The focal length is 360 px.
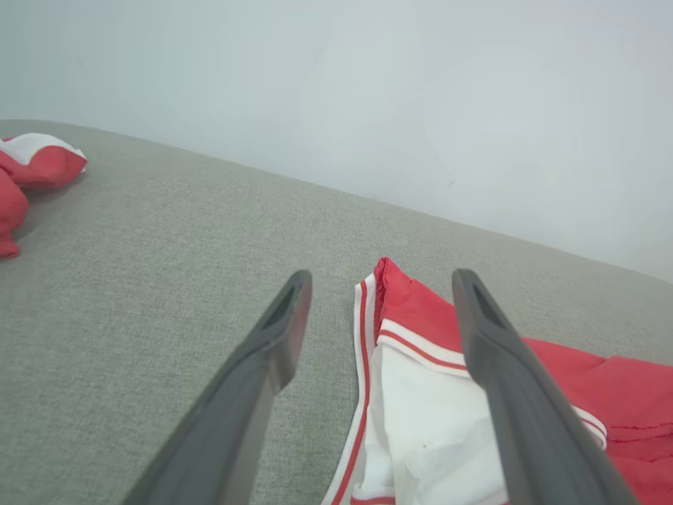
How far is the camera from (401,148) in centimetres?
57.5

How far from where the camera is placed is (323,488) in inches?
6.50

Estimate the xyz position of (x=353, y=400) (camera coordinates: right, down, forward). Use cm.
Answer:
(1.0, 8.7, 20.1)

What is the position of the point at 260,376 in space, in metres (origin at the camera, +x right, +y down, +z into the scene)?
(-0.016, 0.027, 0.076)

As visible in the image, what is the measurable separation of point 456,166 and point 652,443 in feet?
1.556

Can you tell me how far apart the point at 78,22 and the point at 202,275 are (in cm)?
47.9

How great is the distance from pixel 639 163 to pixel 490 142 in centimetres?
29.0

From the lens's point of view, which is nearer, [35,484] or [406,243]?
[35,484]

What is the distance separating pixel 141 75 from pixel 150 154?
0.223m

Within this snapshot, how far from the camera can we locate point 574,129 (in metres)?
0.543

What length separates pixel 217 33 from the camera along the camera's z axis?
19.73 inches

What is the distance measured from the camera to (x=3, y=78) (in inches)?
21.24

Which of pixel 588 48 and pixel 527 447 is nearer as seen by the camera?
pixel 527 447

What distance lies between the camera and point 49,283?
8.67 inches

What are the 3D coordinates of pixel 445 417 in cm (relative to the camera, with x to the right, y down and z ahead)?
(5.8, 8.8, 17.7)

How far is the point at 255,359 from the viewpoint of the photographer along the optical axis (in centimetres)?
7.8

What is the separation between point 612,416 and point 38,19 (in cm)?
77.9

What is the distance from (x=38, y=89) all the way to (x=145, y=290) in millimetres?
515

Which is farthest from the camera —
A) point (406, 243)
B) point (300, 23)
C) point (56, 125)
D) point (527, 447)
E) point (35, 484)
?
point (300, 23)

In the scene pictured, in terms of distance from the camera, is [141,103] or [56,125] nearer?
[56,125]

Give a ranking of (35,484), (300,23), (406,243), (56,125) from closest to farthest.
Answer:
(35,484) → (406,243) → (56,125) → (300,23)

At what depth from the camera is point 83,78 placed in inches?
21.17

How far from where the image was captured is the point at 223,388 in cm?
7.1
